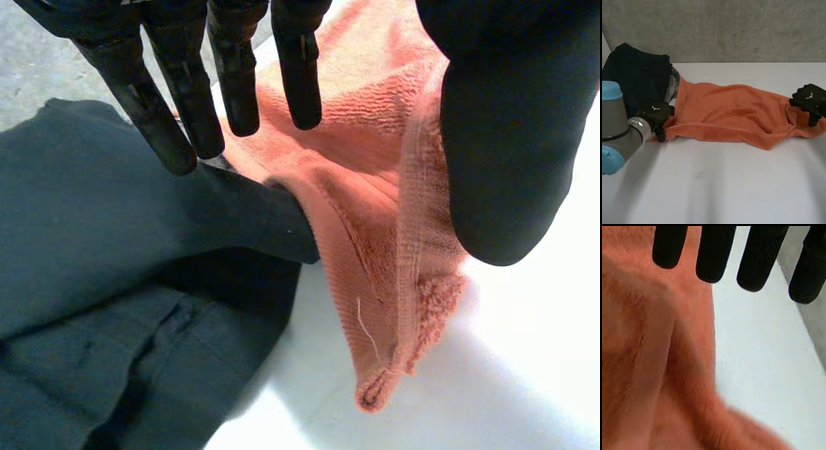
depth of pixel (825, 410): 48.4 cm
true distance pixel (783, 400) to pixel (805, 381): 9.7 cm
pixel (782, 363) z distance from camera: 42.6 cm
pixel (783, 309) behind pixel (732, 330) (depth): 16.9 cm
